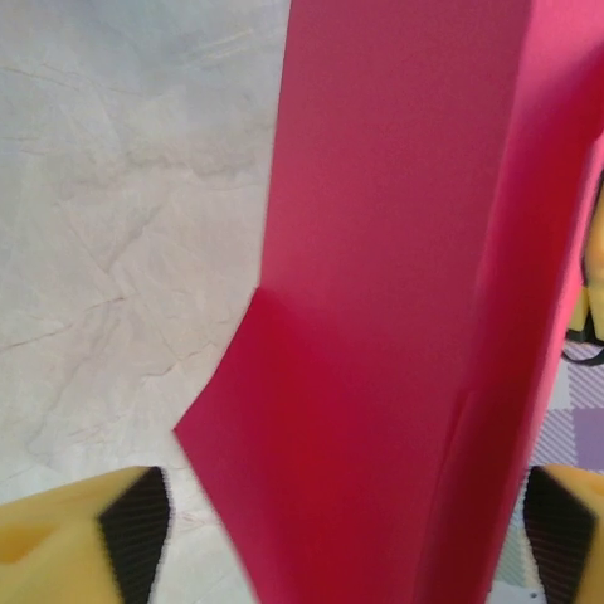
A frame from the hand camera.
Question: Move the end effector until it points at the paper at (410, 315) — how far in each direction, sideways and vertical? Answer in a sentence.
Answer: It needs 0.012 meters right and 0.031 meters up.

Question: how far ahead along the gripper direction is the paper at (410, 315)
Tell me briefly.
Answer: 0.011 meters from the fingertips.

